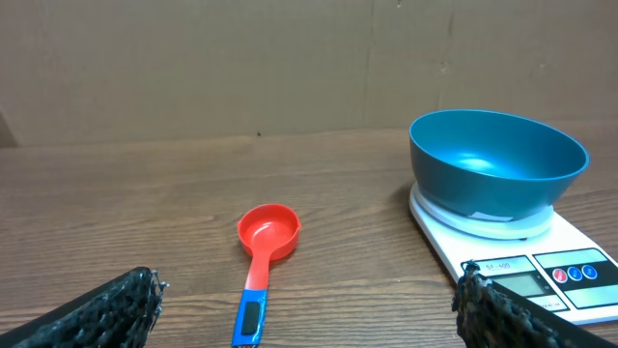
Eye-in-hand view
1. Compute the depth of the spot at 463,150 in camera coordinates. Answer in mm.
Somewhere near 409 mm.
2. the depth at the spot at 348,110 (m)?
It's about 0.605 m away.
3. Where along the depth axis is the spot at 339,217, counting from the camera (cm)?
It's 38.5 cm away.
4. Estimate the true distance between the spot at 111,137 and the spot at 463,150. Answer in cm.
About 60.6 cm, straight-line.
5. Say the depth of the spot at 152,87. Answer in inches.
Close to 21.8 in.
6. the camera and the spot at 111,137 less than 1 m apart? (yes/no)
Yes
